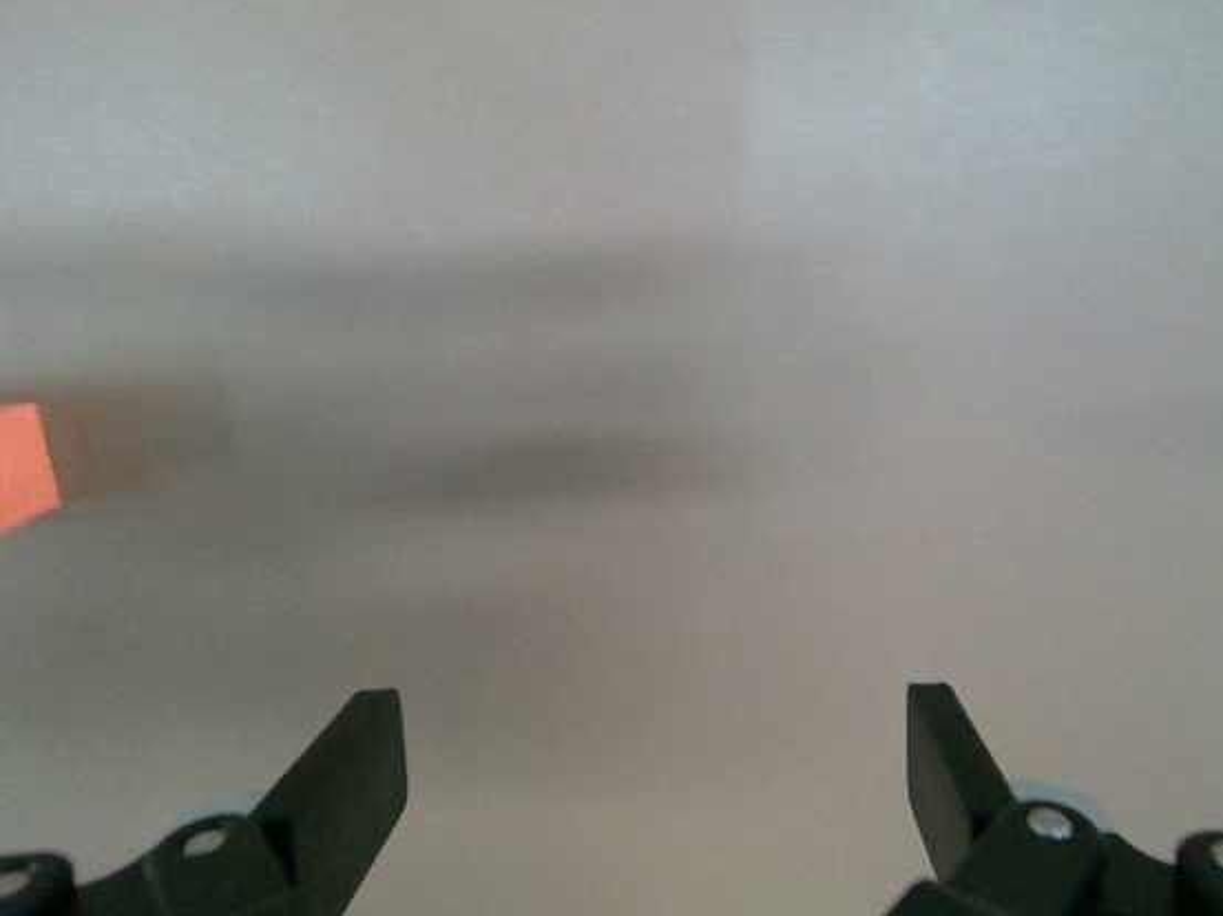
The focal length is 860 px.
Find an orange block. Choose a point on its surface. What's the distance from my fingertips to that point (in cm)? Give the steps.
Where the fingertips would meet: at (656, 700), depth ≈ 16.4 cm
Orange block: at (27, 472), depth ≈ 45.5 cm
Forward = object depth - fingertip depth = 45.5 - 16.4 = 29.1 cm
Right of the fingertips ≈ -35.8 cm
Down from the fingertips ≈ -1.5 cm
Total distance = √(forward² + right² + down²) = √(29.1² + (-35.8)² + (-1.5)²) = 46.2 cm
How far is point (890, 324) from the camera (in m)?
0.419
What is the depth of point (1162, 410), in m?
0.421
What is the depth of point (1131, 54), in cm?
38.2
